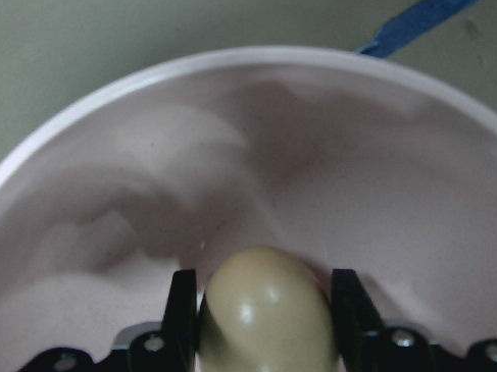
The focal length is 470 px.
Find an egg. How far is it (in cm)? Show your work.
Location: (265, 311)
Edges: (200, 309), (329, 309)
Span in the image = 329 - 200 = 129 px
Actual span ≈ 3.7 cm
Depth = focal length * actual span / span in the image = 470 * 3.7 / 129 = 13.5 cm
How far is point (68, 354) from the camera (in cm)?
10.6
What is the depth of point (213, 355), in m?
0.13
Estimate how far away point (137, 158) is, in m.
0.15
